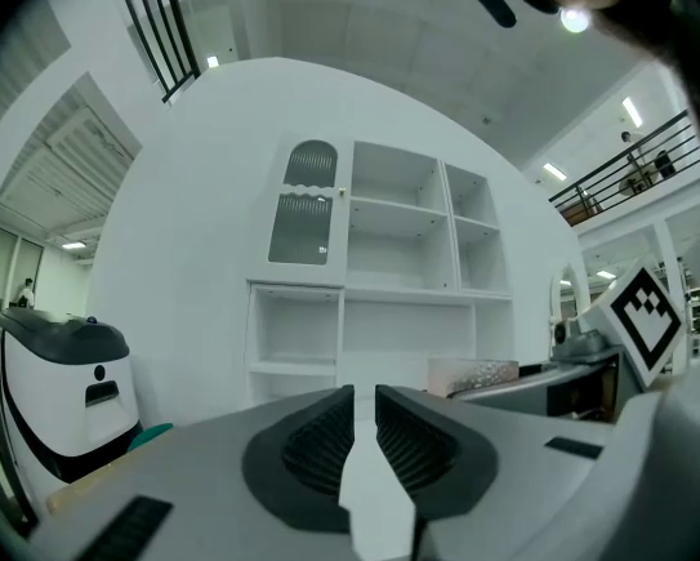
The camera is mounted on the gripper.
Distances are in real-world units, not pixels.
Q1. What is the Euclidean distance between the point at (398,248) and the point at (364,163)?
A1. Roughly 17.0in

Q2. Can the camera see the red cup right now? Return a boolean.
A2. False

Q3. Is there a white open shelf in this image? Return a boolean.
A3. True

